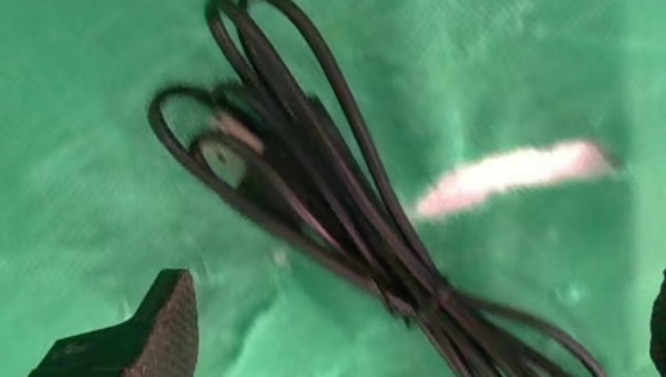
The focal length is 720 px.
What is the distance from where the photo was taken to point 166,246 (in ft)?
0.559

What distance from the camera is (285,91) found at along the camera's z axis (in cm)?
16.0

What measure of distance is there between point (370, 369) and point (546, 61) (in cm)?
8.7

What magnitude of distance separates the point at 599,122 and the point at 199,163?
0.317 ft

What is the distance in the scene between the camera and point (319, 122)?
6.37 inches

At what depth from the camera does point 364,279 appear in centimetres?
16.8

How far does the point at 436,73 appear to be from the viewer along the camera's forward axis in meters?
0.170

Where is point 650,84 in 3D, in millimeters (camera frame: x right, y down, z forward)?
(79, -26, 175)

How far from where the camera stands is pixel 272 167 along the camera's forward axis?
0.543ft

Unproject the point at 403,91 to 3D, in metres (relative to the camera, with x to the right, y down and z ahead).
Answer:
(0.017, -0.022, 0.169)

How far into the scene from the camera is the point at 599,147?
0.176 m

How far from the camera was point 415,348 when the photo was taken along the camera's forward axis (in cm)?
18.0

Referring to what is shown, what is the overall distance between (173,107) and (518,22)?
82 millimetres

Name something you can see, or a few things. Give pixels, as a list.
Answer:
- cord [339, 206]

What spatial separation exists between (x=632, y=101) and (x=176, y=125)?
11.0 cm
